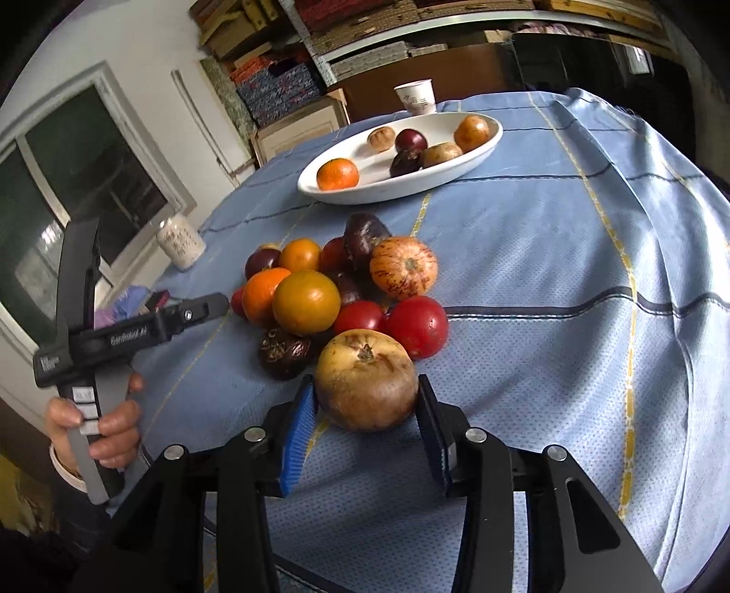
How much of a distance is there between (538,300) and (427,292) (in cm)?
7.0

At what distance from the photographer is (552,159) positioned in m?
0.22

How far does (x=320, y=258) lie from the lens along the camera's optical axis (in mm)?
209

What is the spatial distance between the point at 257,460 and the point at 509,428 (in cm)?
9.6

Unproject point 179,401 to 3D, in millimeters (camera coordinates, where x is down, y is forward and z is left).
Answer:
(76, 189, 158)

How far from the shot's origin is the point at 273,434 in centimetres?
7.9

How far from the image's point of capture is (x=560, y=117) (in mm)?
287

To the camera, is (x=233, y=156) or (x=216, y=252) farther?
(x=233, y=156)

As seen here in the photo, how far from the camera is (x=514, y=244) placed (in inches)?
6.68

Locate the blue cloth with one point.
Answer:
[548, 283]

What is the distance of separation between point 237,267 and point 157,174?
138.9cm

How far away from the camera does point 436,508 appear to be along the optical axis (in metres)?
0.09

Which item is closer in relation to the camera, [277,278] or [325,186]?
[277,278]

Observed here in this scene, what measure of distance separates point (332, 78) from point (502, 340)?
1565mm

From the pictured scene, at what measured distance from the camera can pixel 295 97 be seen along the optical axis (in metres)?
1.24

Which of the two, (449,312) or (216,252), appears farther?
(216,252)

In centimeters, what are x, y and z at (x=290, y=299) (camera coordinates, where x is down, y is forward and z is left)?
(-0.6, 13.8, 3.8)

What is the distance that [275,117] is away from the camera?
4.481ft

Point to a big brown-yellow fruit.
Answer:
[366,380]
